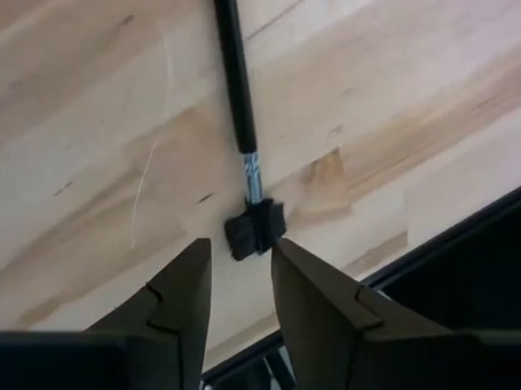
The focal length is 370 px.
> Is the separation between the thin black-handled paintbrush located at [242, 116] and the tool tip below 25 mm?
No
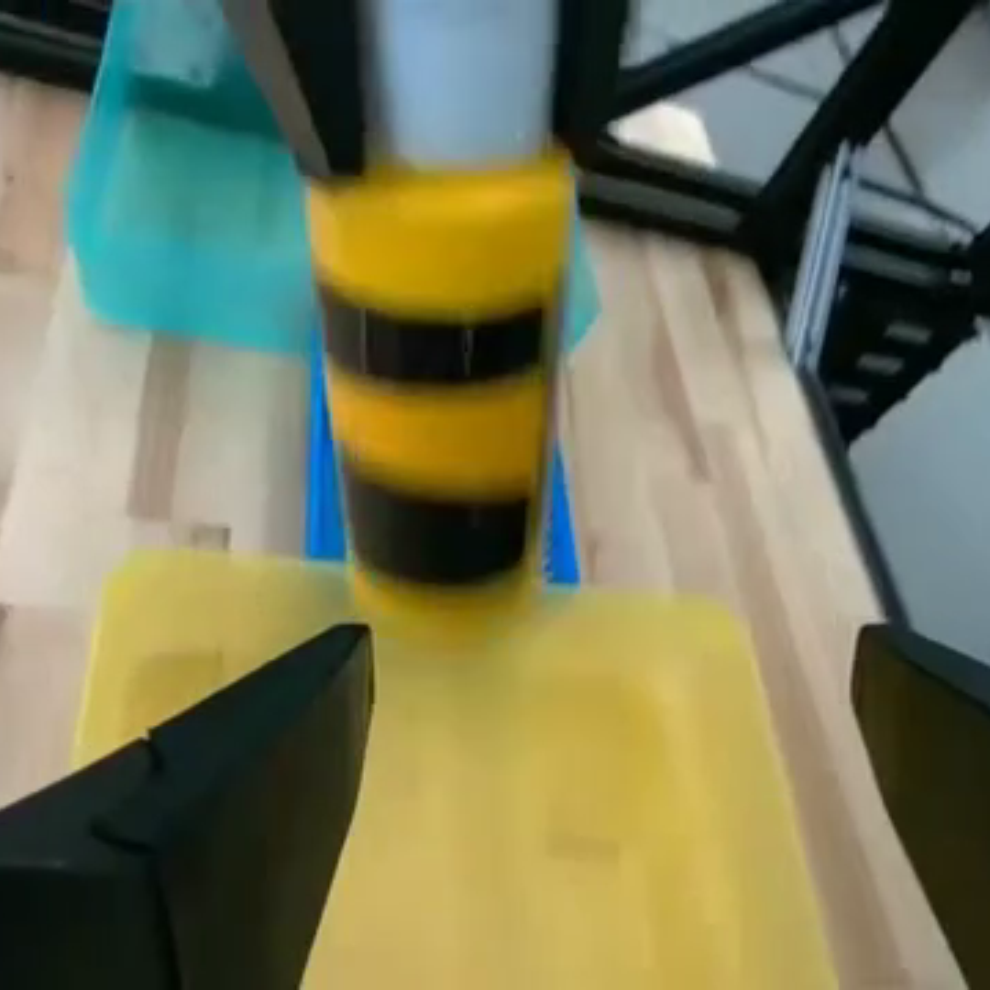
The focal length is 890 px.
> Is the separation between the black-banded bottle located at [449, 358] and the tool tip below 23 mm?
No
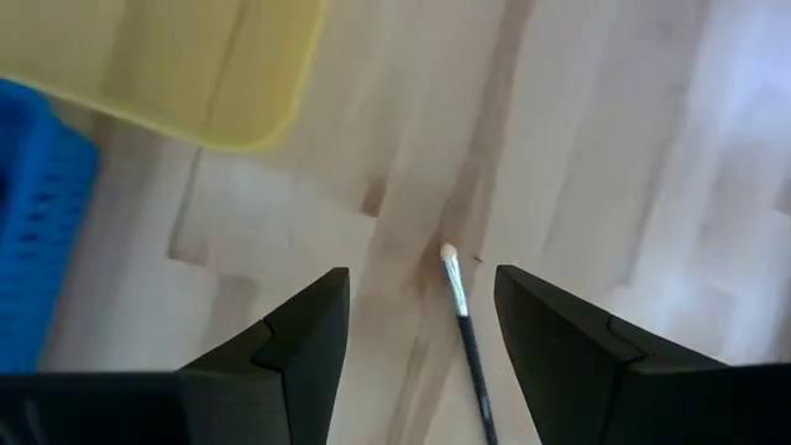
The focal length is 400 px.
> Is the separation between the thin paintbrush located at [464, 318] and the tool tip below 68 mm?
No
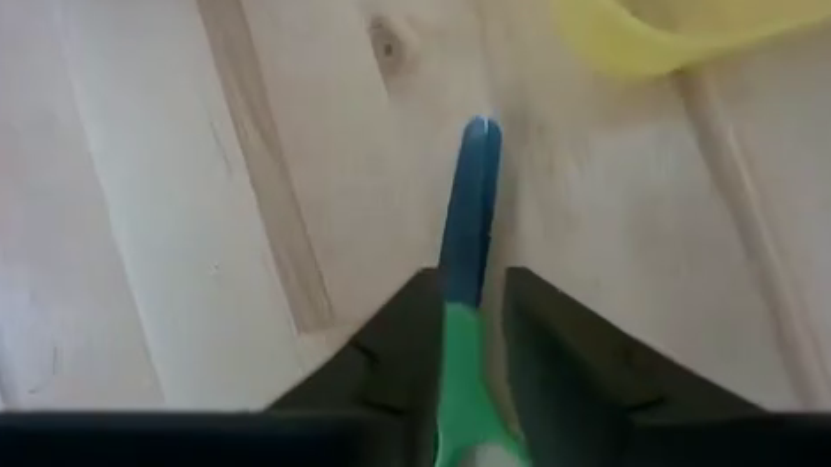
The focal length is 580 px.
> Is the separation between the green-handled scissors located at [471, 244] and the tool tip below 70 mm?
Yes
